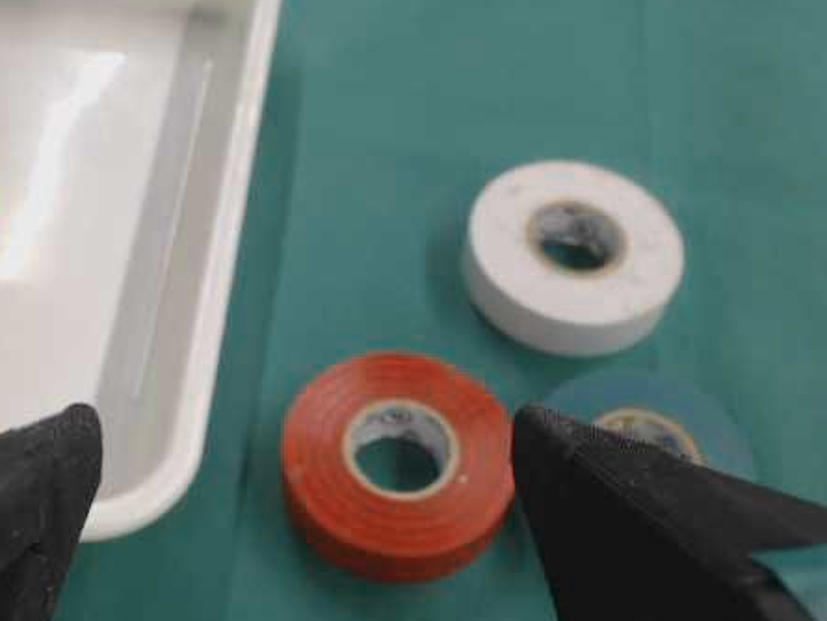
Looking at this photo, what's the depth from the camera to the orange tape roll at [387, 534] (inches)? 14 in.
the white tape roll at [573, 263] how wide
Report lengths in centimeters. 7 cm.
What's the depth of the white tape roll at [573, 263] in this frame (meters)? 0.44 m.
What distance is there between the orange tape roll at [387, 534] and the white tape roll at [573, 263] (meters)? 0.15 m.
